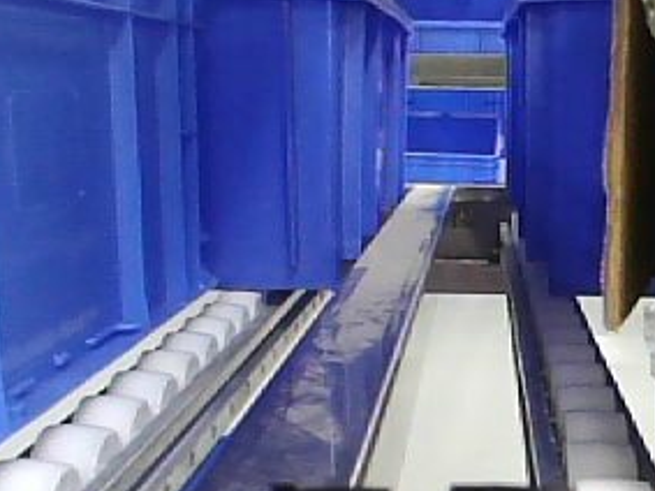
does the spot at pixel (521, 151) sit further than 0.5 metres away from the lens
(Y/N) Y.
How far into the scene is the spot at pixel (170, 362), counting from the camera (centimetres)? I'd estimate 47.2 centimetres.
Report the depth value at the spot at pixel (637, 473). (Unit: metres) Close to 0.381 metres.
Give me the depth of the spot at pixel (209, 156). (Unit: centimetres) Somewhere near 60.9 centimetres.
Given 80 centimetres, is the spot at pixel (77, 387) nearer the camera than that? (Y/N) Y.
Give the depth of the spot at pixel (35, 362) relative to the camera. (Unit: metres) 0.384 metres.
